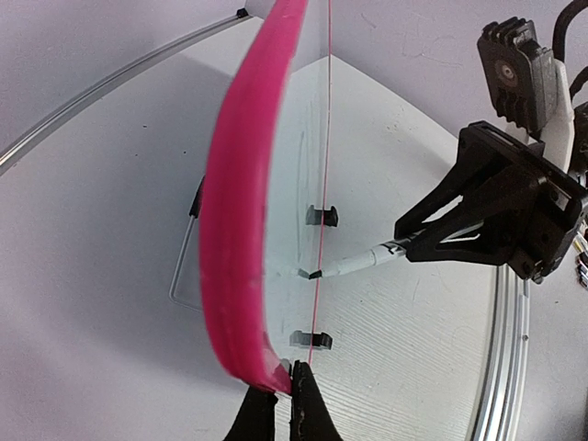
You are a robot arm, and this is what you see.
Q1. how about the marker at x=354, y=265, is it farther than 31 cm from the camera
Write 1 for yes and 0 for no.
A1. 0

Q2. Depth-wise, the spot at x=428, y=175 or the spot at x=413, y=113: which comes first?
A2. spot at x=428, y=175

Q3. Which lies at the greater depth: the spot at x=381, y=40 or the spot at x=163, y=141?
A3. spot at x=381, y=40

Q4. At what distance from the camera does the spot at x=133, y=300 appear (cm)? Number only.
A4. 27.7

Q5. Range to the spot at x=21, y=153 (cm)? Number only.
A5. 30.9

